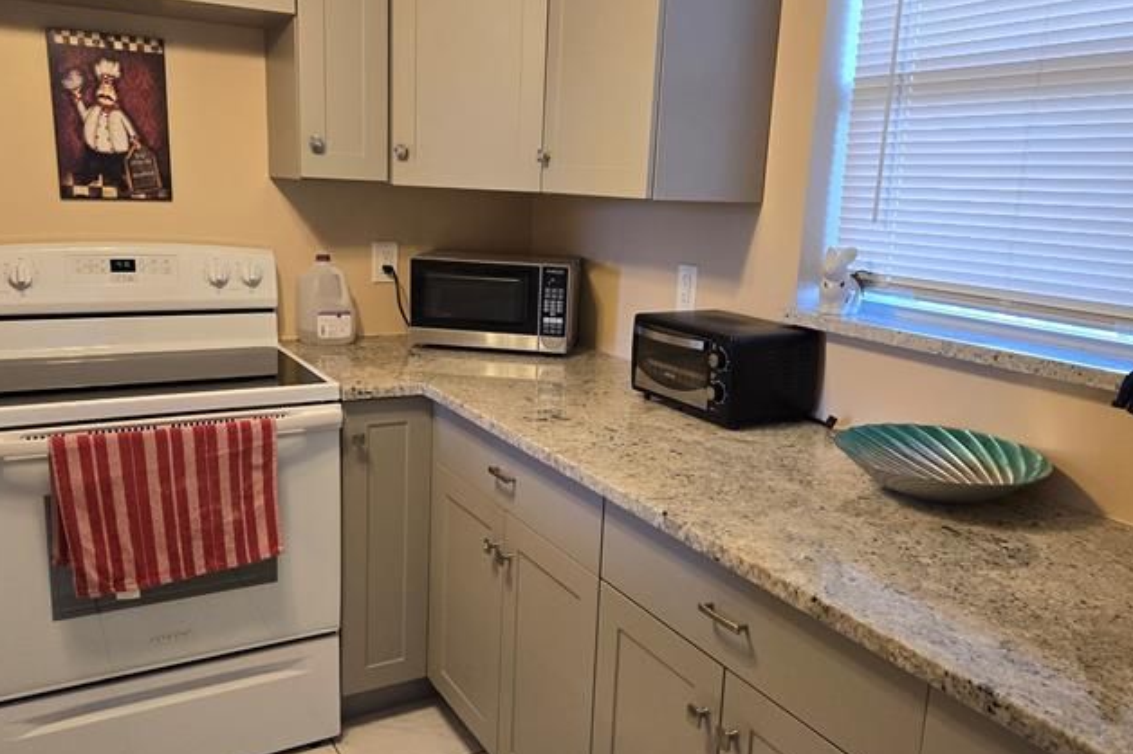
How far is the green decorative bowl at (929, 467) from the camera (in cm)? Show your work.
Edges: (838, 447), (1052, 465)
Real span ≈ 37.8 cm
Span in the image = √((1052 - 838)² + (465 - 447)²) = 215 px
Focal length ≈ 910 px
Depth = focal length · real span / span in the image = 910 · 37.8 / 215 = 160.0 cm
